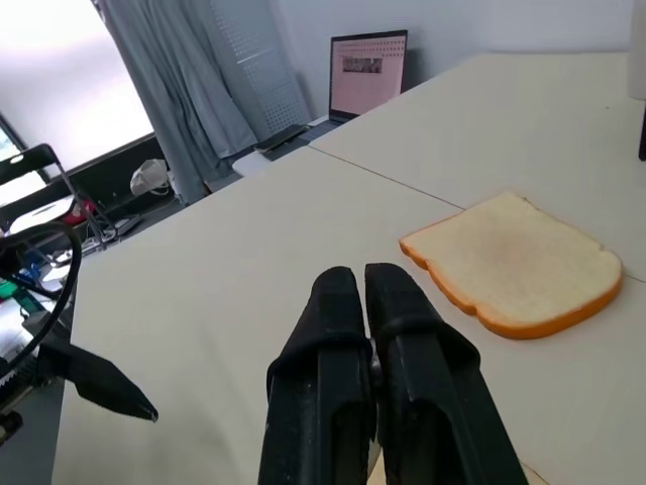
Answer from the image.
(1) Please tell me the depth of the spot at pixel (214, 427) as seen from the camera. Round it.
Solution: Looking through the camera, the spot at pixel (214, 427) is about 26 cm away.
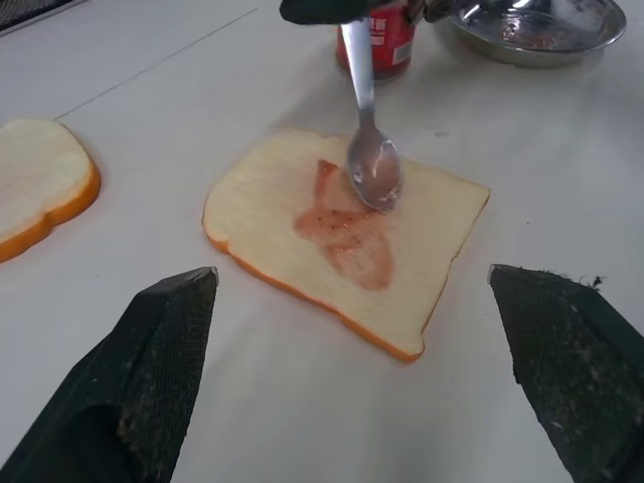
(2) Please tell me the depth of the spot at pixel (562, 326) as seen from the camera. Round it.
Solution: Looking through the camera, the spot at pixel (562, 326) is about 7 cm away.
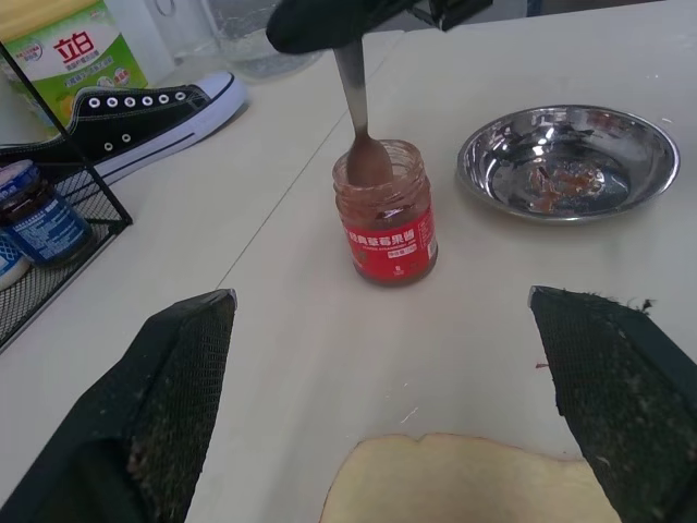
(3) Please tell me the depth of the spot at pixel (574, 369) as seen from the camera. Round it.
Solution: Looking through the camera, the spot at pixel (574, 369) is about 8 cm away.
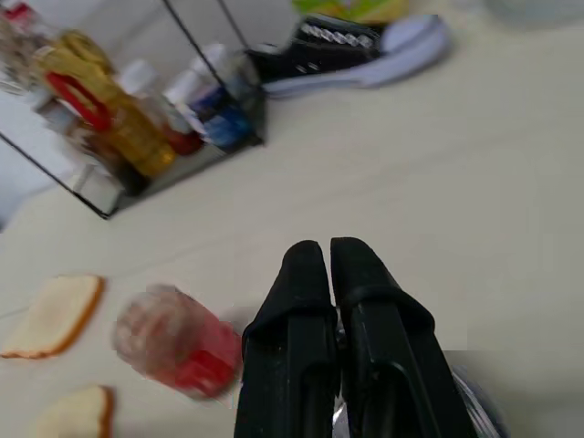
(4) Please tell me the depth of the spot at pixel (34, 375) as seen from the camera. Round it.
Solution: Looking through the camera, the spot at pixel (34, 375) is about 41 cm away.
